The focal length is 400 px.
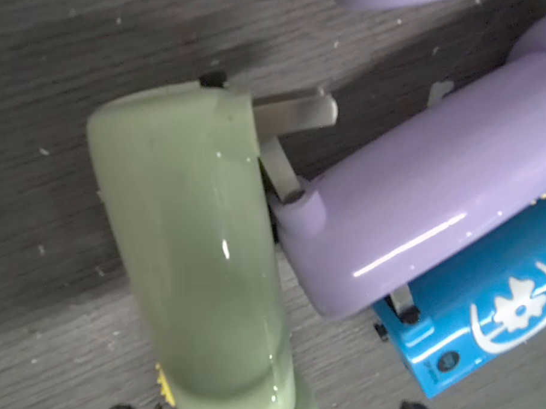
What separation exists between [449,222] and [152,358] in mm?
97

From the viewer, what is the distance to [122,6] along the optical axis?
0.093 meters

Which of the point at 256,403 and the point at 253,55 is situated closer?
the point at 256,403

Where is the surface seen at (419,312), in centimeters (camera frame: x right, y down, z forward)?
(4.1, 2.9, 11.6)

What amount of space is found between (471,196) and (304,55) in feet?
0.179

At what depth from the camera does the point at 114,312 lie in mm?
119

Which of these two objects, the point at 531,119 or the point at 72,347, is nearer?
the point at 531,119

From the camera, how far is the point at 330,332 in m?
0.151

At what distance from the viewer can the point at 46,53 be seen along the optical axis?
0.091 metres

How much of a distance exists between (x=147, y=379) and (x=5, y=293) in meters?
0.051

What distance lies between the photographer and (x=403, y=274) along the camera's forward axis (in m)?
0.097

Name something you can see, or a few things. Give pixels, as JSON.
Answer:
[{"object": "pale green plastic flashlight", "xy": [203, 279]}]

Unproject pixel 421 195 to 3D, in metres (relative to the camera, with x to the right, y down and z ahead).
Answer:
(0.034, -0.002, 0.095)

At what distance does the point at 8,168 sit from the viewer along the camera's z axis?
0.096m

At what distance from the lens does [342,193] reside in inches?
3.70

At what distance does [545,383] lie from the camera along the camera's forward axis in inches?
8.46

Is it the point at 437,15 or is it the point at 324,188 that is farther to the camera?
the point at 437,15
